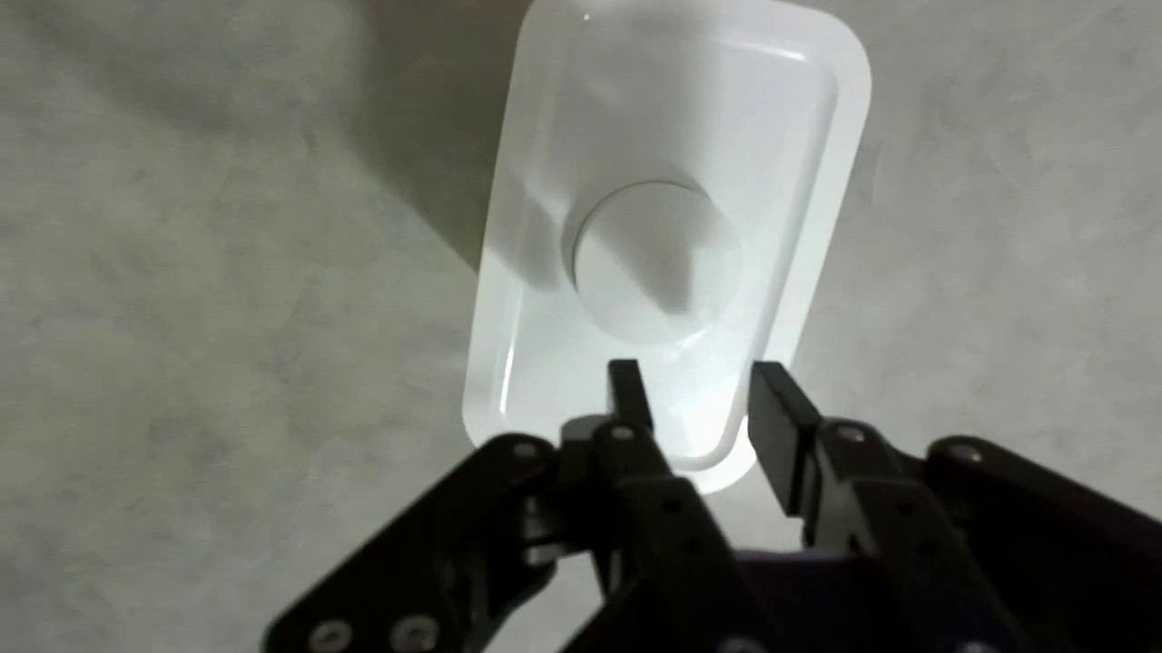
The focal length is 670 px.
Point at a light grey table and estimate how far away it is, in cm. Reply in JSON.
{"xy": [226, 317], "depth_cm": 37.3}
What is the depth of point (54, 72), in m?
0.33
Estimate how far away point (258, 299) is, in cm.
37.0
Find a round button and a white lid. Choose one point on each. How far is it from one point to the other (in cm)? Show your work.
Round button: pixel (656, 271), depth: about 20.5 cm
White lid: pixel (563, 371), depth: about 21.8 cm
Difference across the image: about 4.3 cm
Depth difference = 21.8 - 20.5 = 1.3 cm
Distance = sqrt(difference across the image^2 + depth difference^2) = sqrt(4.3^2 + 1.3^2) = 4.5 cm
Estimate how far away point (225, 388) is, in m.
0.39
